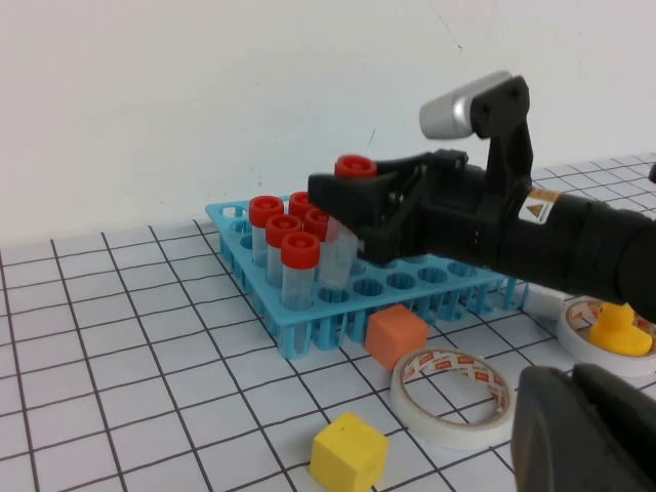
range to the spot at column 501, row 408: 18.5 inches
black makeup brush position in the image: Not in frame
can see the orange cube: Y
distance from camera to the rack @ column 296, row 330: 19.2 inches
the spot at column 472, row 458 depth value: 16.9 inches
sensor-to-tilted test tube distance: 18.5 inches
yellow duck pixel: column 623, row 328
